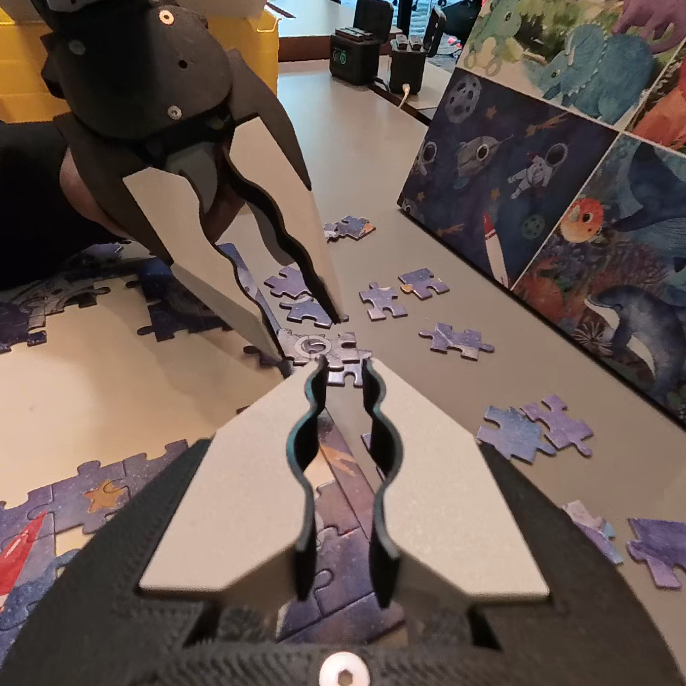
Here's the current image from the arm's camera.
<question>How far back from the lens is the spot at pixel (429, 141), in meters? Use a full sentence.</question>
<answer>The estimated depth of the spot at pixel (429, 141) from the camera is 0.38 m.</answer>
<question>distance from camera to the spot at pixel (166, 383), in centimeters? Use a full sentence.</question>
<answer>The camera is separated from the spot at pixel (166, 383) by 24 cm.</answer>
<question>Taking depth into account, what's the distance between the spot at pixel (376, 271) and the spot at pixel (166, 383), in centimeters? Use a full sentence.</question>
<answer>The distance of the spot at pixel (376, 271) from the spot at pixel (166, 383) is about 18 cm.</answer>
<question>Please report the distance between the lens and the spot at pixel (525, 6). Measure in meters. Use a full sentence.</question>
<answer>The z-distance from the camera to the spot at pixel (525, 6) is 0.31 m.</answer>
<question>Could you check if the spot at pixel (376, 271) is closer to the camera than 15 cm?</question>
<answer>no</answer>
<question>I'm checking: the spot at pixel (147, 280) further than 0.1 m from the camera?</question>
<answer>yes</answer>
